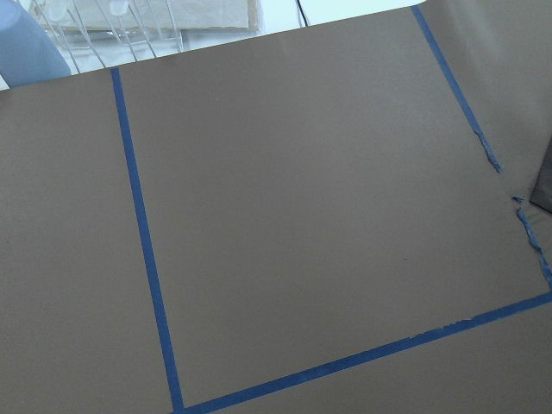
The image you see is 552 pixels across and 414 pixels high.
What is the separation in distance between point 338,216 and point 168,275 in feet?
0.630

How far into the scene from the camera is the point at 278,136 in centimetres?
47.1

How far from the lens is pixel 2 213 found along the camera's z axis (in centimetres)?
43.0

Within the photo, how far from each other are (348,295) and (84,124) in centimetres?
35.5

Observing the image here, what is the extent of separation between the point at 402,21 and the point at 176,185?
0.367 metres

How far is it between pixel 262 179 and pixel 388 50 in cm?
24.3

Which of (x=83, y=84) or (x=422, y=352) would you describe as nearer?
(x=422, y=352)

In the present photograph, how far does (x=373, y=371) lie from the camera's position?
15.43 inches

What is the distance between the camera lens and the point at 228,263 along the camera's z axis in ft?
1.382

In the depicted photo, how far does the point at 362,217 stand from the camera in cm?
44.2

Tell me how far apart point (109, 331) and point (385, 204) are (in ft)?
1.040

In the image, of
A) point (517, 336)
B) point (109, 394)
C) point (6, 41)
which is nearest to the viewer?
point (109, 394)

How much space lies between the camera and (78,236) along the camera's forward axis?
42.5 cm

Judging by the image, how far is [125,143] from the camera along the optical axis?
0.462 metres

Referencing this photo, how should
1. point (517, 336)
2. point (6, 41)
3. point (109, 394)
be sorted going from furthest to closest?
1. point (6, 41)
2. point (517, 336)
3. point (109, 394)

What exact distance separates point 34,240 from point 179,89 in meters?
0.235

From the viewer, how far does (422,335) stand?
0.404 metres

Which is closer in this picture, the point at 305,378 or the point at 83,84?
the point at 305,378

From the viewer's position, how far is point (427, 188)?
45.6 cm

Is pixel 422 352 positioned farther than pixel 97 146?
No

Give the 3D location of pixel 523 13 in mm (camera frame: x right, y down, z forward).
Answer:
(339, -269, 546)

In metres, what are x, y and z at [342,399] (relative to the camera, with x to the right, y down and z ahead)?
(0.063, 0.182, 0.383)

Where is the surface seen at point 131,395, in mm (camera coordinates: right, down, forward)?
(-137, 176, 378)
